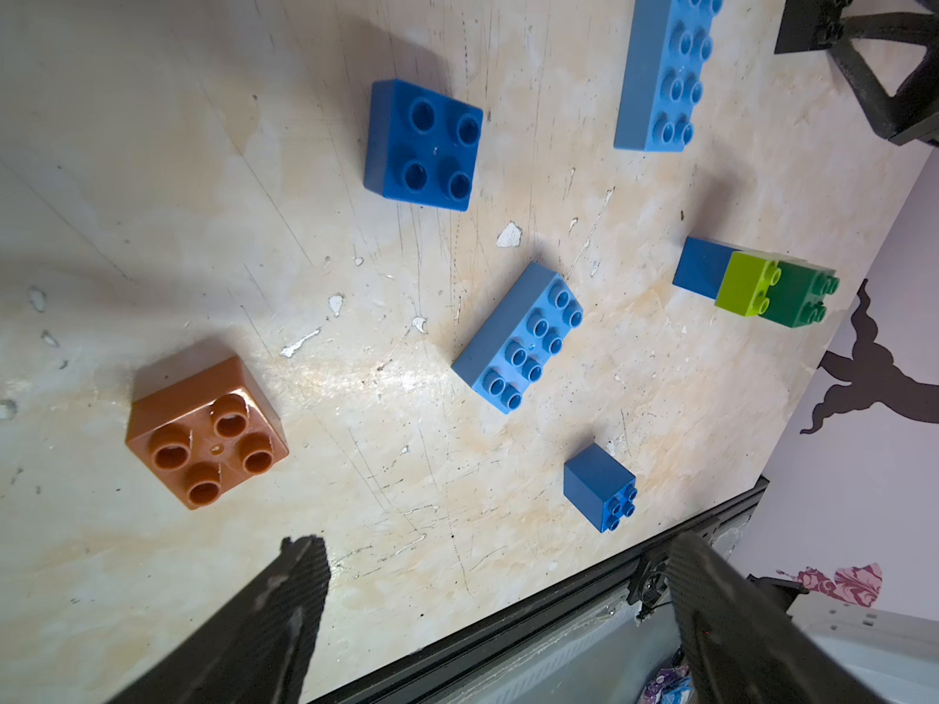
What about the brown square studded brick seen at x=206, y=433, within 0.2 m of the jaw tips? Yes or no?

yes

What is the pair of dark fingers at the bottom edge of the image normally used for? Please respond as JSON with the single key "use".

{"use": "grasping and holding objects"}

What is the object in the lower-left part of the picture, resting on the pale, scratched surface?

It is a brown toy building brick with four studs.

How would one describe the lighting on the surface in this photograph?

Bright, with some glare and soft shadows.

